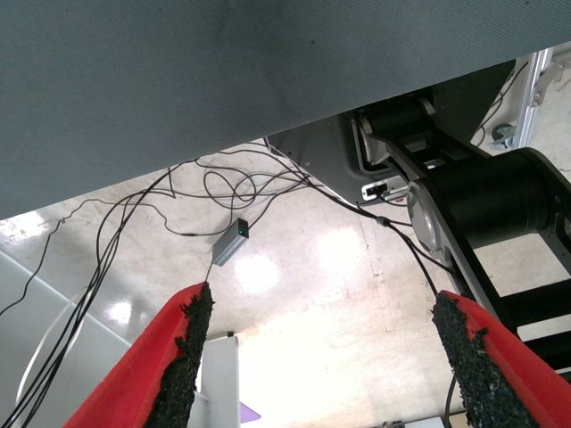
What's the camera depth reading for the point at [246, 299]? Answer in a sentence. The camera is 182.6cm from the point at [246, 299].
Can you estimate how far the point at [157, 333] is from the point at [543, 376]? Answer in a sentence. It's about 7.5cm.
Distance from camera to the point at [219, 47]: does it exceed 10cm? Yes.
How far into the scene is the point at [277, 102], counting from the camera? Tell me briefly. Looks like 18.8cm.
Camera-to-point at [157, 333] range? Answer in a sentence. I'd estimate 7.2cm.
